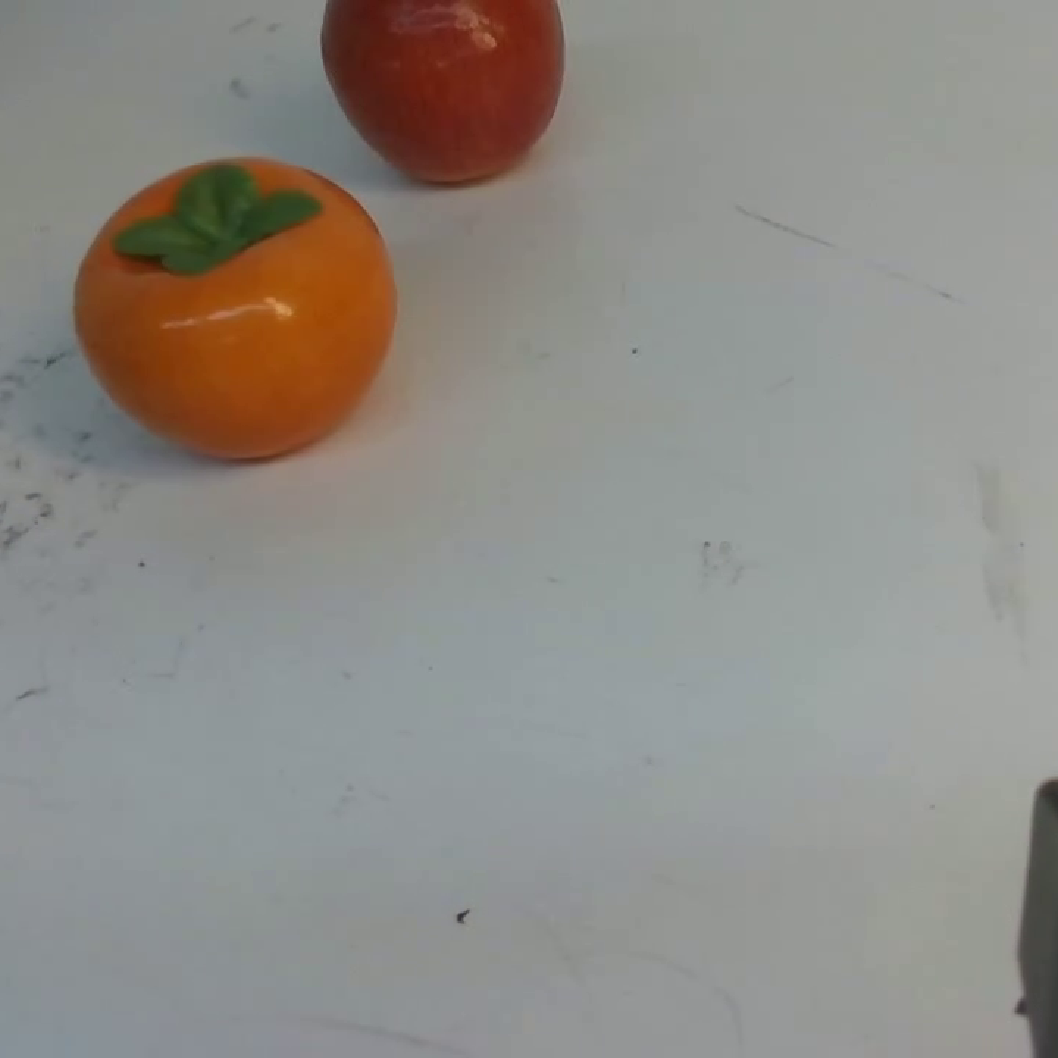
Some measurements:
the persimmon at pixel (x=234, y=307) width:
80 mm
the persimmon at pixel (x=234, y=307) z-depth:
329 mm
